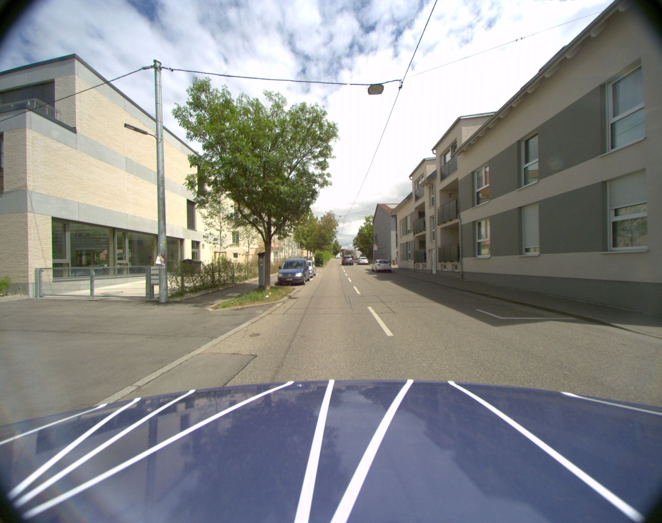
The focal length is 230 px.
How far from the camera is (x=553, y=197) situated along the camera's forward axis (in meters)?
8.52

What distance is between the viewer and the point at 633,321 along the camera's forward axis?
5.85 m

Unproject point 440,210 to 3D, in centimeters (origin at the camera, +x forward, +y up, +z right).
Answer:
(1792, 416, 831)

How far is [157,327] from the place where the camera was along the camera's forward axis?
6.07 m

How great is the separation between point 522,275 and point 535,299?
155 cm

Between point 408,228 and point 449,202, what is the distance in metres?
8.74

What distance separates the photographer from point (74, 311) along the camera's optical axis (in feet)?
26.0

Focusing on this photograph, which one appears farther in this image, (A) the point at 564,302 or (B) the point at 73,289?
(B) the point at 73,289

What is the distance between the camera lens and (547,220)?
874 cm

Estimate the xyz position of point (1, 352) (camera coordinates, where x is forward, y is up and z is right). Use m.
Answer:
(4.49, -1.70, -6.39)

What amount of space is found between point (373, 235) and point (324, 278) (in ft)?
165

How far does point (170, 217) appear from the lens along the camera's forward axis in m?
18.1

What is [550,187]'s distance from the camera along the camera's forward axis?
8.60 meters

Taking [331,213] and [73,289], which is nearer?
[73,289]

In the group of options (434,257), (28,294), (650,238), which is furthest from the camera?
(434,257)

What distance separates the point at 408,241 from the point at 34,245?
26493 mm

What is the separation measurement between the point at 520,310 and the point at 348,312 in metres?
5.73

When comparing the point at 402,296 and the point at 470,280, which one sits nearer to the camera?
the point at 402,296

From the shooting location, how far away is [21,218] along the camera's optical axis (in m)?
9.74

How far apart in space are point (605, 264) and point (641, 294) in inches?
44.2

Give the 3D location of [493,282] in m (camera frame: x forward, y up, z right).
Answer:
(11.94, -0.94, 8.25)

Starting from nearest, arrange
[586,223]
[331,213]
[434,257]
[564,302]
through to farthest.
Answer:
[586,223]
[564,302]
[434,257]
[331,213]

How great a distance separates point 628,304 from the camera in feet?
21.0
